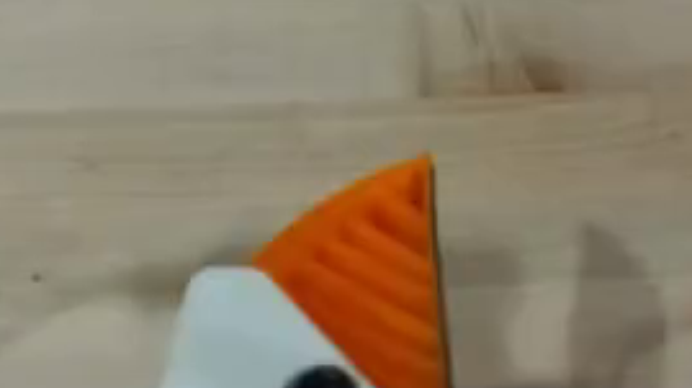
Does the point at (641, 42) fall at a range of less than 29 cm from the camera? no
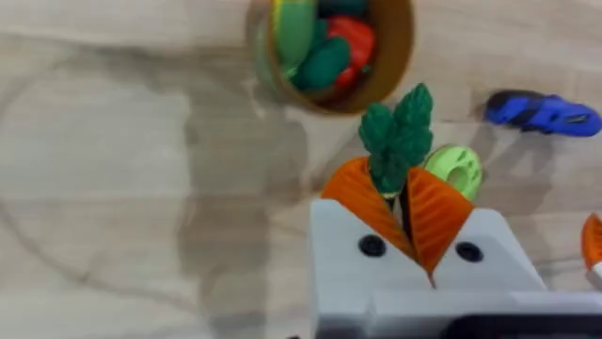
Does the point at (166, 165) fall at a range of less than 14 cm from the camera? no
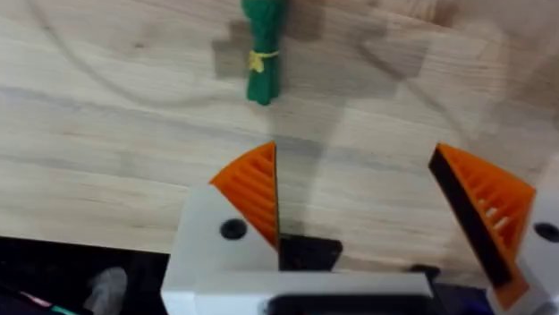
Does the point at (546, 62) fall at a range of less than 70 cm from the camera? yes
